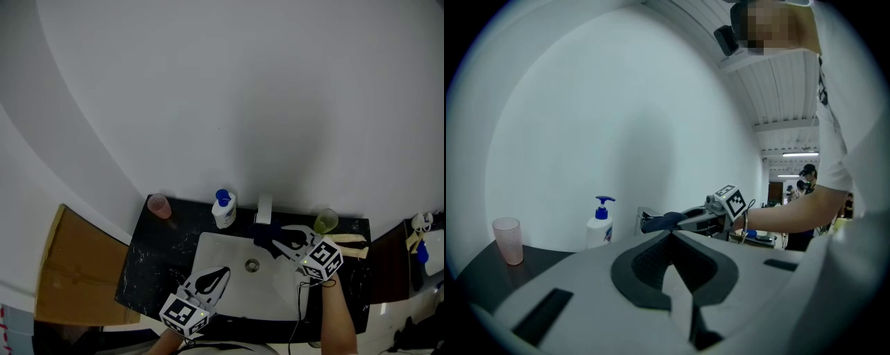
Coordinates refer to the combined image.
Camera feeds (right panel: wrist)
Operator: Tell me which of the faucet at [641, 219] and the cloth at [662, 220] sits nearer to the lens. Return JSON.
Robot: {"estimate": "cloth"}
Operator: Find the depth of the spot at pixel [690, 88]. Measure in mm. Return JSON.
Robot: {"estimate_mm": 562}
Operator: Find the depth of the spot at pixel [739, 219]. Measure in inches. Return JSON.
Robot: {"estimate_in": 10.2}
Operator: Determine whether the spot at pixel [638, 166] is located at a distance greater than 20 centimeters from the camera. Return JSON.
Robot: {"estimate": true}
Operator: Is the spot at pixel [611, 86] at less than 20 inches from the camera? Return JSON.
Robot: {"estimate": true}
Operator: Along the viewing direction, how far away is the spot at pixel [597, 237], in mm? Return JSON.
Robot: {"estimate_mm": 189}
